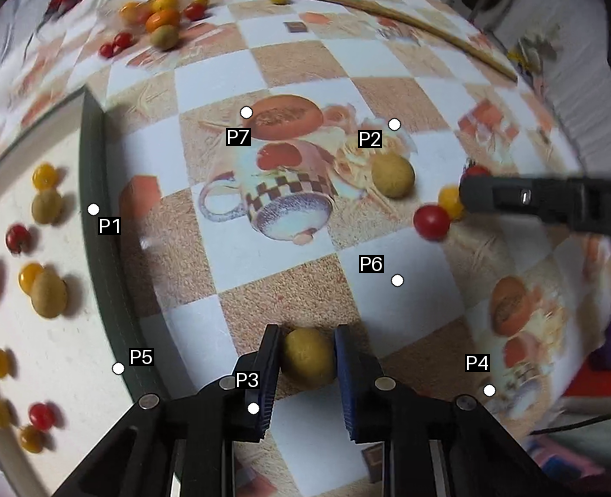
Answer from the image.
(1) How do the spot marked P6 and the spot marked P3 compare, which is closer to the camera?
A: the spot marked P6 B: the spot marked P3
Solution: B
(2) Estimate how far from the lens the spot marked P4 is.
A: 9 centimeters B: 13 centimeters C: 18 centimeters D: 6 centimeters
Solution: B
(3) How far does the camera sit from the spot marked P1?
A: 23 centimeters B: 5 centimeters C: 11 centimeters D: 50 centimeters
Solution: C
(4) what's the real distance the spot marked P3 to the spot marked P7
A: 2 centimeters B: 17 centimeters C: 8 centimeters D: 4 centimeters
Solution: B
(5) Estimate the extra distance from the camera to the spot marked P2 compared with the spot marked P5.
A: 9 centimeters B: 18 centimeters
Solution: A
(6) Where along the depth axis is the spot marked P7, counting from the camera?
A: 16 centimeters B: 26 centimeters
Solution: A
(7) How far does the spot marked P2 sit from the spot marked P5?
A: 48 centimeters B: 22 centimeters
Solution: B
